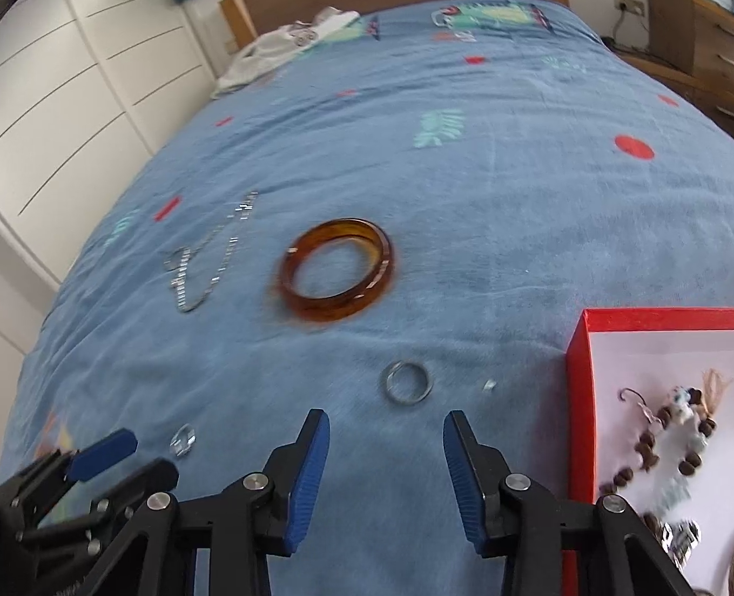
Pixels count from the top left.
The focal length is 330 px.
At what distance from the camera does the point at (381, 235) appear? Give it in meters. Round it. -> ~0.21 meters.
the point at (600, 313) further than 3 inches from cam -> Yes.
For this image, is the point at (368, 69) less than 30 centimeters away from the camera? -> No.
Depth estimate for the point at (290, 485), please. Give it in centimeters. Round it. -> ~7 centimeters.
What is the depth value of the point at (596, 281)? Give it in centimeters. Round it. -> ~15 centimeters.
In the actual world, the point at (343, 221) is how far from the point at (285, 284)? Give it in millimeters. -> ~59 millimeters.
